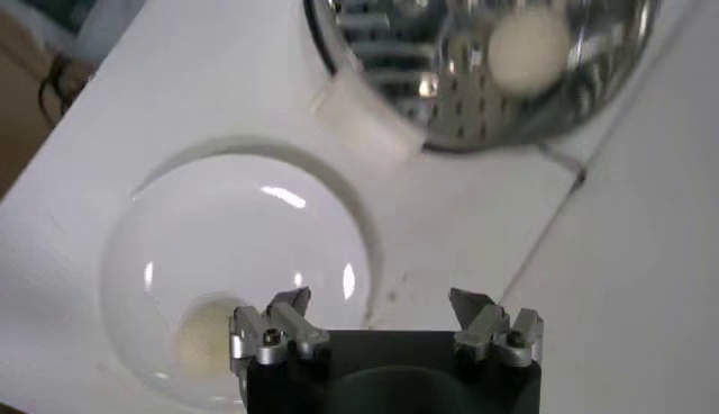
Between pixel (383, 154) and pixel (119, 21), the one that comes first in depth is pixel (383, 154).
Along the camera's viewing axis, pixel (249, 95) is 44.3 centimetres out.
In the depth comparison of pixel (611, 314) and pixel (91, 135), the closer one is pixel (91, 135).
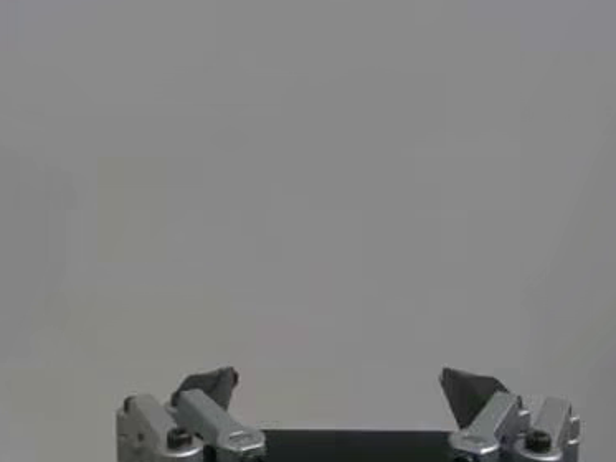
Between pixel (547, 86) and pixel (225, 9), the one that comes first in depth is pixel (547, 86).
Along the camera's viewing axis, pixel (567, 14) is 46.3 centimetres out.
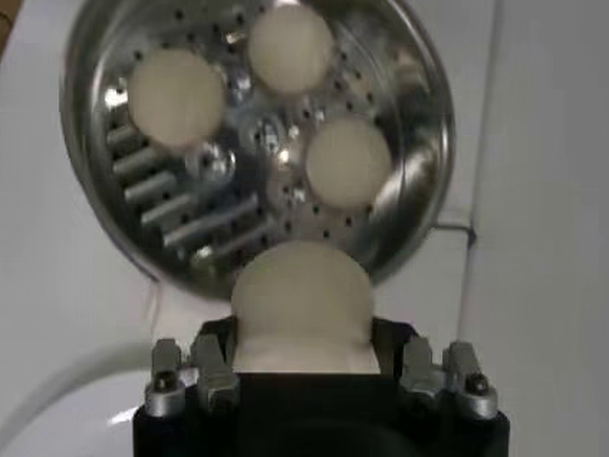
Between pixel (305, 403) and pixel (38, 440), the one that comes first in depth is pixel (305, 403).
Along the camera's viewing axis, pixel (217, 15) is 40.6 centimetres out.
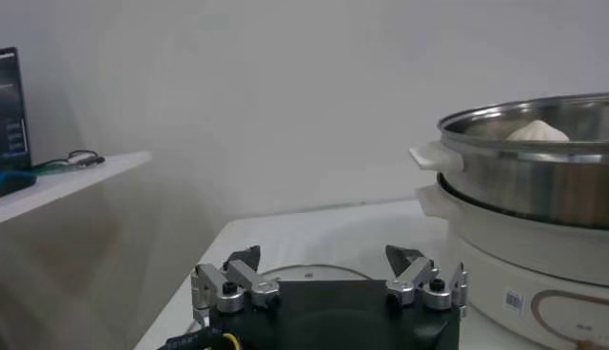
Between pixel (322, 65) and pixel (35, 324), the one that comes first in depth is pixel (322, 65).
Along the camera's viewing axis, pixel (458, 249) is 38.3 centimetres out.
